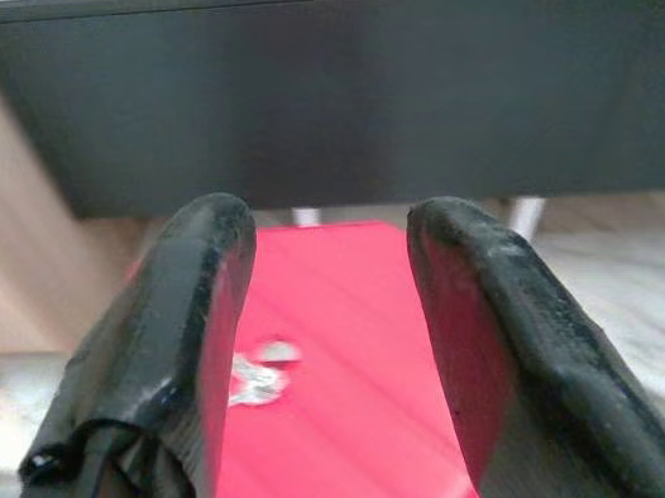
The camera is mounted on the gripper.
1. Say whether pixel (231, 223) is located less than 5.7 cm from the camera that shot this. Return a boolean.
false
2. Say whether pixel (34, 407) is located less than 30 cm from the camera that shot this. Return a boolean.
false
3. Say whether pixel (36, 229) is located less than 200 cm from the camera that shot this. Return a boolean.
true
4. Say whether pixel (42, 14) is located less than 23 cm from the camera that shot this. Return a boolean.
false
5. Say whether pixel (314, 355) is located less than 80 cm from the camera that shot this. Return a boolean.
true
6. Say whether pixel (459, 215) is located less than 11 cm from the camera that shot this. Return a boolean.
true
